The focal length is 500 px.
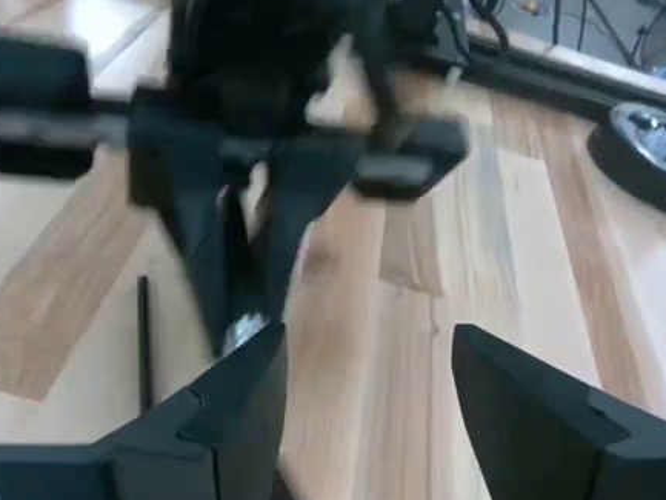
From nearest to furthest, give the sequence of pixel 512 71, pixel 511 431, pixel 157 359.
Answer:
pixel 511 431 → pixel 157 359 → pixel 512 71

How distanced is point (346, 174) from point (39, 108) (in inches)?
4.28

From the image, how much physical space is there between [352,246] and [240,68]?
140 mm

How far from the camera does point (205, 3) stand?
0.537 feet

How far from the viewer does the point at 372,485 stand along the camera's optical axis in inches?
8.08

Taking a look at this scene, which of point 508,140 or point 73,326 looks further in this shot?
point 508,140

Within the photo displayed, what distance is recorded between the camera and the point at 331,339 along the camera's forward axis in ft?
0.817

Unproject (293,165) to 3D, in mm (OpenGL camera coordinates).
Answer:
(-14, 30, -178)

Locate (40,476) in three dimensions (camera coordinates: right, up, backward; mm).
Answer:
(-21, -16, -35)

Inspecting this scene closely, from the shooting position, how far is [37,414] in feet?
0.626

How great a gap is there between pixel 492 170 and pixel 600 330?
0.148m

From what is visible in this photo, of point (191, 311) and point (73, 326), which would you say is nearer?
point (73, 326)

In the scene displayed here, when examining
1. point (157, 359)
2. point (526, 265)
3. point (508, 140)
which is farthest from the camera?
point (508, 140)

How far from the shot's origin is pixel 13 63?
0.504 ft

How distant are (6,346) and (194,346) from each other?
0.253 ft

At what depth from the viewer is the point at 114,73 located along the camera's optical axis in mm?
356

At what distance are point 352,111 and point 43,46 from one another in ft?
0.894

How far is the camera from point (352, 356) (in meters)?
0.246

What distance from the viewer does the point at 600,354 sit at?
287 millimetres

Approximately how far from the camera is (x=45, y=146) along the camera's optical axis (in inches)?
7.24

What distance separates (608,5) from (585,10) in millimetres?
286

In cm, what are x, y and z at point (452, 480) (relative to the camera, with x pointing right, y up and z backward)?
(5.2, -10.0, -21.5)

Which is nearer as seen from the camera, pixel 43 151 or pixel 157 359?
pixel 43 151
